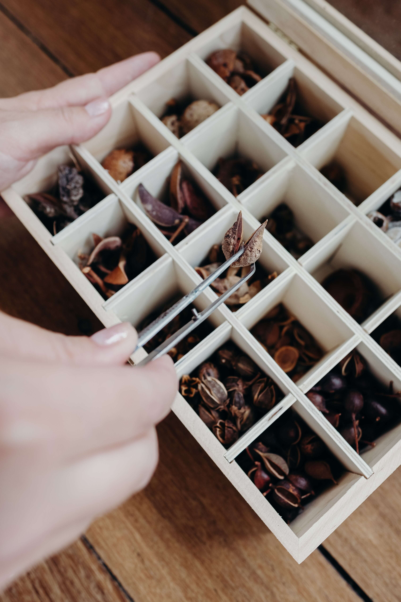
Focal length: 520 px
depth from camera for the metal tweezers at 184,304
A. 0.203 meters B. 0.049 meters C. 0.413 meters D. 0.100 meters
A.
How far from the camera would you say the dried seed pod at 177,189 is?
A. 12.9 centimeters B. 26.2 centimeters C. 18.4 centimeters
B.
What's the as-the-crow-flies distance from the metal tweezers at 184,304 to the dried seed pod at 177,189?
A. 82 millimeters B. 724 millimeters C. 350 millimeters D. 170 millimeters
A.
